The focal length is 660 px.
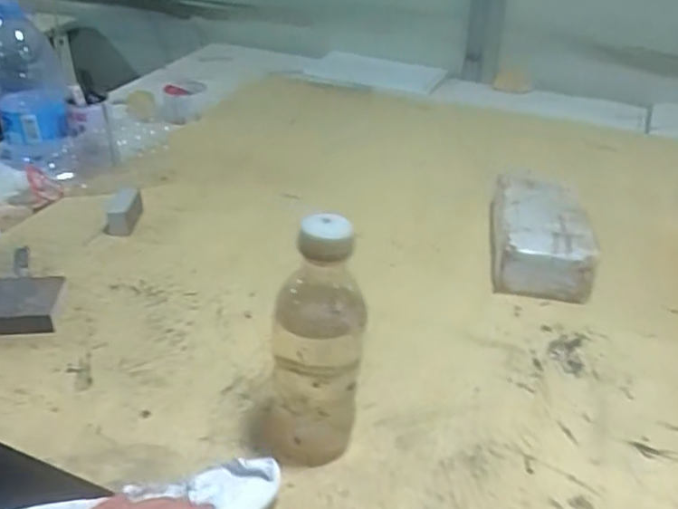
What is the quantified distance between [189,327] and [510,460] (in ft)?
1.178

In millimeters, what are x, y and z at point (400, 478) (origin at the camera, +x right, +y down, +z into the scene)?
(51, 185, 549)

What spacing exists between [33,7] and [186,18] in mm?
650

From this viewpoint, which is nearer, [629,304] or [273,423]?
[273,423]

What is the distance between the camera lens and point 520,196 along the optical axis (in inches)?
33.38

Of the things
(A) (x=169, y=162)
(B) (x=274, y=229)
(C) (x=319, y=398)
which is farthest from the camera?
(A) (x=169, y=162)

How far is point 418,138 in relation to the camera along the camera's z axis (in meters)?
1.165

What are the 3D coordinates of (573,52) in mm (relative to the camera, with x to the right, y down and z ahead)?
(464, -400, 1314)

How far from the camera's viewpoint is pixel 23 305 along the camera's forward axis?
28.29 inches

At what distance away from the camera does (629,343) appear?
0.706 meters

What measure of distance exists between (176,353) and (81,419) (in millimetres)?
116

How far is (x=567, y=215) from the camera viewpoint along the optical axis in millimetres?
806

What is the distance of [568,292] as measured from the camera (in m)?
0.762

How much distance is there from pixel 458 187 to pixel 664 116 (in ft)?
1.718

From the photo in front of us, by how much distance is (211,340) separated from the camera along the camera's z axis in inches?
27.61

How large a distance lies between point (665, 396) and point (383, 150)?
2.096 feet

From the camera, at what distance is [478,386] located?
645 millimetres

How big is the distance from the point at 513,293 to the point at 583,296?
0.078 metres

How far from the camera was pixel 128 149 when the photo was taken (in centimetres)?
103.2

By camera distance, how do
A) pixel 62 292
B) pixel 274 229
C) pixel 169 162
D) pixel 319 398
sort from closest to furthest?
1. pixel 319 398
2. pixel 62 292
3. pixel 274 229
4. pixel 169 162

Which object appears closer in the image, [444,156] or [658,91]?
[444,156]

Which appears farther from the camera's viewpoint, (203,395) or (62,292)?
(62,292)

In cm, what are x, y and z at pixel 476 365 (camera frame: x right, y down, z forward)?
(13.8, 11.2, 66.8)
